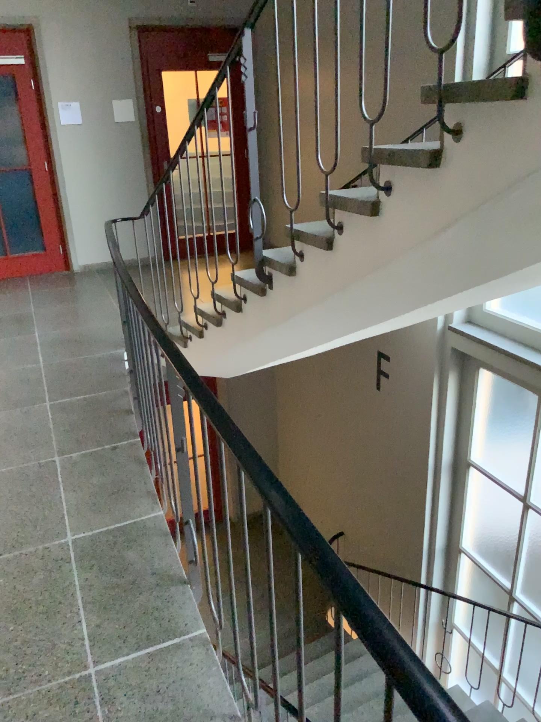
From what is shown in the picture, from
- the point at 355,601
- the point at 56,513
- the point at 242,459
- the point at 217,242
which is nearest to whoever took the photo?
the point at 355,601

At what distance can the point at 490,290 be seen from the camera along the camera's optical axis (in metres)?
2.27

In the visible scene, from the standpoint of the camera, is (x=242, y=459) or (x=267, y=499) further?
(x=242, y=459)

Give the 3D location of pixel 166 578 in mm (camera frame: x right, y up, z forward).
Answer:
(-370, -807, 2150)

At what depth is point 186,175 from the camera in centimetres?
322

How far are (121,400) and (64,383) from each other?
1.75ft

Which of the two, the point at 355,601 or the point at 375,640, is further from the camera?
the point at 355,601

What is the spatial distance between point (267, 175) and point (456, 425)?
122 inches

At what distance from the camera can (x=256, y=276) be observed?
2.91 meters

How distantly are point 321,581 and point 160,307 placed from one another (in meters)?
3.34

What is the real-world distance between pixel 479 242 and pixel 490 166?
308mm

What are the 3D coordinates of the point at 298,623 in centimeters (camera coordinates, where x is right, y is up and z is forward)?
(5, -49, 109)

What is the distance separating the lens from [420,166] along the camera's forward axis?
171 centimetres

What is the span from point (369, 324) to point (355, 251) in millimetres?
725

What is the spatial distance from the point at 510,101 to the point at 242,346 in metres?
2.24

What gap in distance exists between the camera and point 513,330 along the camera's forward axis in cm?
416

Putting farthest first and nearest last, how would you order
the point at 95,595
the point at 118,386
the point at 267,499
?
1. the point at 118,386
2. the point at 95,595
3. the point at 267,499

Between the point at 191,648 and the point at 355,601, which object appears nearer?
the point at 355,601

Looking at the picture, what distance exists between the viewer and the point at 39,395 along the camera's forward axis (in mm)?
3674

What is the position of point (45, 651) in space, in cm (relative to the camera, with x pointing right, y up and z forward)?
(-70, -94, 188)

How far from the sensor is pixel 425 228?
1.76m

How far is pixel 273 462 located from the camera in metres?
4.88

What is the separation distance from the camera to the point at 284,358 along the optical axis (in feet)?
11.6
